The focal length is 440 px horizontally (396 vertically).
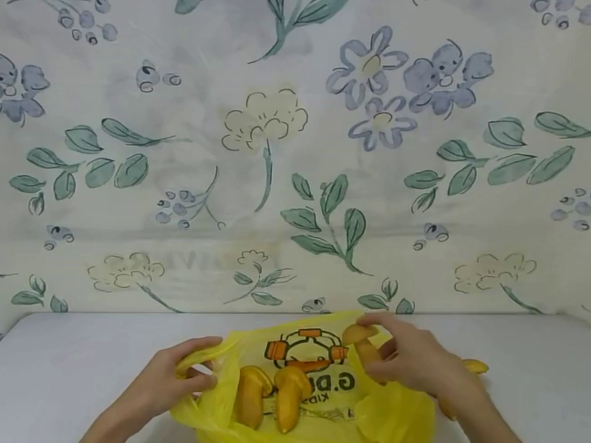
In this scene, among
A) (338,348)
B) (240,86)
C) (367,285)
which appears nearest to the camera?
(240,86)

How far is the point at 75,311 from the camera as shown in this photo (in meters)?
0.81

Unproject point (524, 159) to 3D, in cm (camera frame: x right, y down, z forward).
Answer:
(32.2, -9.7, 62.9)

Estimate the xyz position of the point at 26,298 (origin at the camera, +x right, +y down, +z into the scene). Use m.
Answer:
(-0.477, 0.150, 0.780)

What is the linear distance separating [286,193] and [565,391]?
52.3 cm

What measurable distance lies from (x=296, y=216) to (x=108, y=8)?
16.18 inches

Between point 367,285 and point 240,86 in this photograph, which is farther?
point 367,285

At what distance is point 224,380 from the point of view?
1.928 feet

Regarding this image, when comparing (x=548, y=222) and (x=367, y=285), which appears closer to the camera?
(x=548, y=222)

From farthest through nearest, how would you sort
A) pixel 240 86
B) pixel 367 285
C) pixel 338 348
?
pixel 367 285 > pixel 338 348 > pixel 240 86

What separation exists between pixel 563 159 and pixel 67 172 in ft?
2.38

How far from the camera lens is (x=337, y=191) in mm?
677

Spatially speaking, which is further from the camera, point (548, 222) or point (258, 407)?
point (548, 222)

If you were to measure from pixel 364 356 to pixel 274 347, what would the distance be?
0.17m

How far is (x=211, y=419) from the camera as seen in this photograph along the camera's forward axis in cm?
53.0

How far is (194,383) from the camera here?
55.1 centimetres

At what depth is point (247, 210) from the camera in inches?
26.92

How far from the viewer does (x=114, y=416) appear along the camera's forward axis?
477 mm

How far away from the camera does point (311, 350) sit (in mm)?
671

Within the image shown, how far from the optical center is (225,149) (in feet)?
2.11

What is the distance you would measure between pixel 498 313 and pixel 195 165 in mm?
589

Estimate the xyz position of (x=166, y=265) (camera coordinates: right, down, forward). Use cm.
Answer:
(-22.1, 8.3, 75.5)

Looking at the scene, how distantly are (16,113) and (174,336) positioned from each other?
525mm
